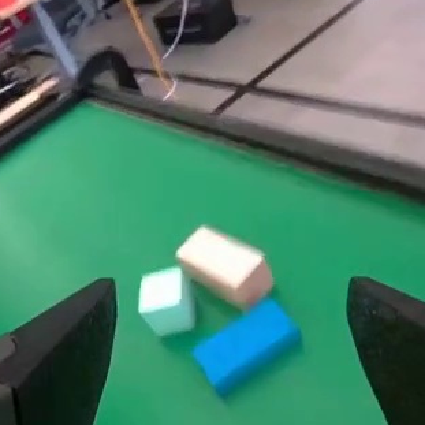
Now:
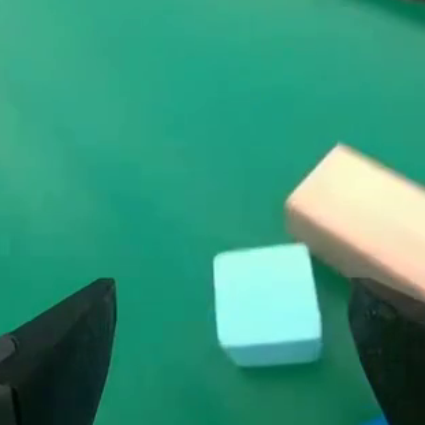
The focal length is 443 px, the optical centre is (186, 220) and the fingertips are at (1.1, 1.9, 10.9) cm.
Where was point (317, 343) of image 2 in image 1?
[191, 315]
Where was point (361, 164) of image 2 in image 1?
[209, 233]
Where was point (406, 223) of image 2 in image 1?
[222, 254]
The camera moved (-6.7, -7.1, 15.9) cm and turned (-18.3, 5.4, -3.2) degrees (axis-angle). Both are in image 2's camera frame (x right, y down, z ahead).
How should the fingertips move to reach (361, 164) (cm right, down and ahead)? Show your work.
Same point in image 1: (209, 233)
Lens distortion: small
Without the rotation = (209, 233) rotated by (18.3, -5.4, 3.2) degrees = (170, 88)
Parallax in x = 170 - 361 = -191 px
Pixels from centre = 170 - 186 = -16 px
Depth = (focal length * move right - pixels from centre * move ahead) / parallax = (443 * (-6.7) - (-16) * 15.9) / (-191) = (-2968.1 - (-254.4)) / (-191) = -2713.7 / (-191) = 14.2 cm
Right of the camera = (x - centre x) * depth / focal length = (361 - 186) * 14.2 / 443 = 5.6 cm
Down from the camera = (y - centre y) * depth / focal length = (164 - 220) * 14.2 / 443 = -1.8 cm
Offset = (right, down, depth) - fingertips = (5.6, -1.8, 14.2) - (1.1, 1.9, 10.9) = (4.5, -3.7, 3.3) cm
Between the fingers? no
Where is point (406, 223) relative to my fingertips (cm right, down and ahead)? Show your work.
Same point in image 1: (222, 254)
Lens distortion: small
Without the rotation = (222, 254) rotated by (18.3, -5.4, 3.2) degrees = (182, 111)
Parallax in x = 182 - 406 = -224 px
Pixels from centre = 182 - 186 = -4 px
Depth = (focal length * move right - pixels from centre * move ahead) / parallax = (443 * (-6.7) - (-4) * 15.9) / (-224) = (-2968.1 - (-63.6)) / (-224) = -2904.5 / (-224) = 13.0 cm
Right of the camera = (x - centre x) * depth / focal length = (406 - 186) * 13.0 / 443 = 6.5 cm
Down from the camera = (y - centre y) * depth / focal length = (223 - 220) * 13.0 / 443 = 0.1 cm
Offset = (right, down, depth) - fingertips = (6.5, 0.1, 13.0) - (1.1, 1.9, 10.9) = (5.4, -1.8, 2.1) cm
Between the fingers? no
